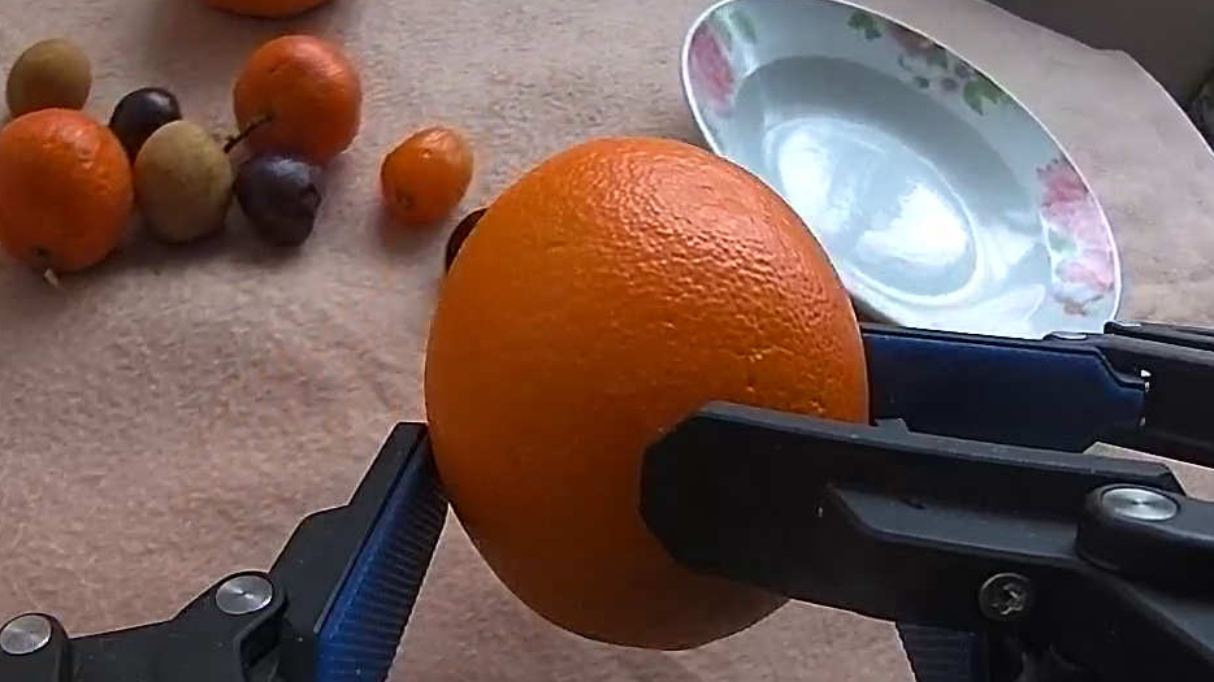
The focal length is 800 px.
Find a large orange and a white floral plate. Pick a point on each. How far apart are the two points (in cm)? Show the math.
Large orange: pixel (634, 281), depth ~ 9.3 cm
White floral plate: pixel (952, 216), depth ~ 28.9 cm
Difference in the image plane ~ 11.6 cm
Depth difference = 28.9 - 9.3 = 19.6 cm
Distance = sqrt(difference in the image plane**2 + depth difference**2) = sqrt(11.6**2 + 19.6**2) = 22.8 cm
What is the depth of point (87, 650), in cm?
6.4
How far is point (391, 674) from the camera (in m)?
0.128
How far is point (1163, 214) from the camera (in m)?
0.376
